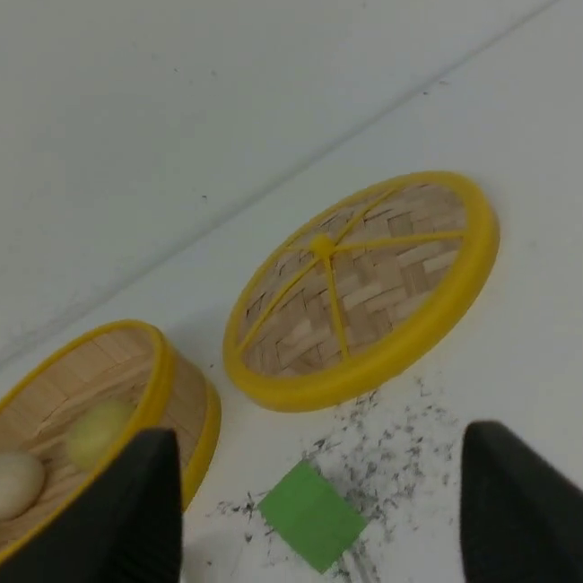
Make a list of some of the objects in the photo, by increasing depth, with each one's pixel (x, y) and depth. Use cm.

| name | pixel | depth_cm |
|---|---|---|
| green block | [303, 509] | 40.3 |
| woven bamboo steamer lid | [374, 281] | 52.6 |
| light green bun | [88, 439] | 54.7 |

